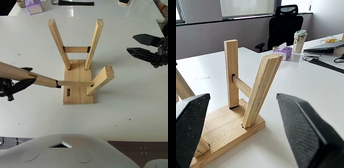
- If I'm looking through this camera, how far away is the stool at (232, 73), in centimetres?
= 31.1
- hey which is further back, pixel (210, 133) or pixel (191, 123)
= pixel (210, 133)
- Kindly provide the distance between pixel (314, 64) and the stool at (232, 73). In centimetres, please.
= 56.6
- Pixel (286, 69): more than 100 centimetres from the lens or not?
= No
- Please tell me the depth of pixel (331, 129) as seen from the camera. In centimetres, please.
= 5.8
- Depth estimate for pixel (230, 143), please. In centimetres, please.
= 25.4
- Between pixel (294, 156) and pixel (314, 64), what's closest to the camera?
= pixel (294, 156)
